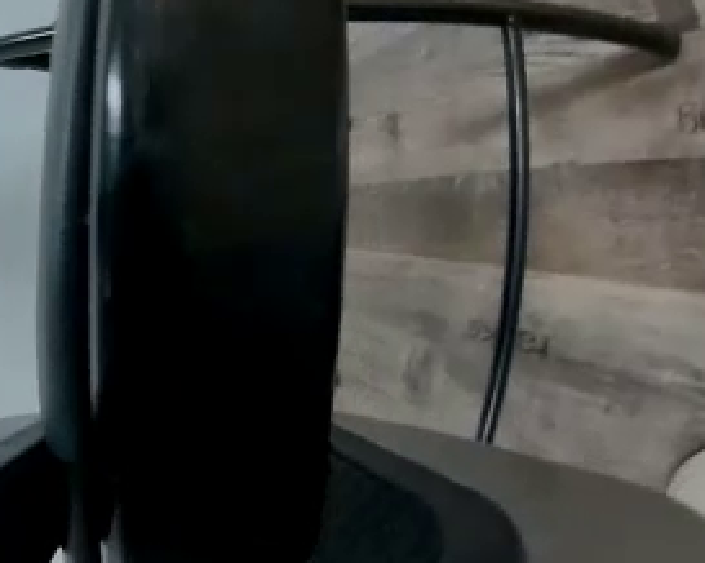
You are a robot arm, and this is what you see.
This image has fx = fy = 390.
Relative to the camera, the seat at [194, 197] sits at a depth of 61 millimeters.
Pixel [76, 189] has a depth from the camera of 58 millimeters.
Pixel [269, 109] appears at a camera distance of 63 millimeters.
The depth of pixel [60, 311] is 62 millimeters.
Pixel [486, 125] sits 433 millimeters from the camera.
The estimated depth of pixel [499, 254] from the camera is 439 millimeters.
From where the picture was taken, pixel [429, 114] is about 490 millimeters away.
